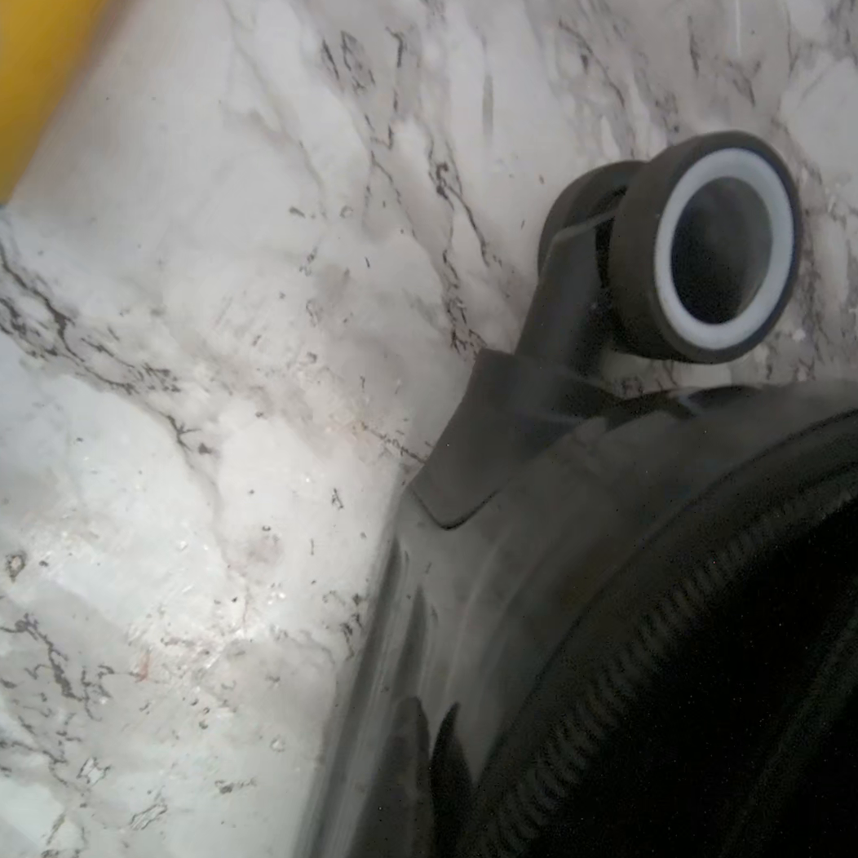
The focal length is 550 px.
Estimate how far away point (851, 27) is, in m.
0.189
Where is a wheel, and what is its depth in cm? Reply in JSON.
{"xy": [704, 300], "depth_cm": 13.5}
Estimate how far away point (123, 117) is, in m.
0.134
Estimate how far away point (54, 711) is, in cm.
15.7
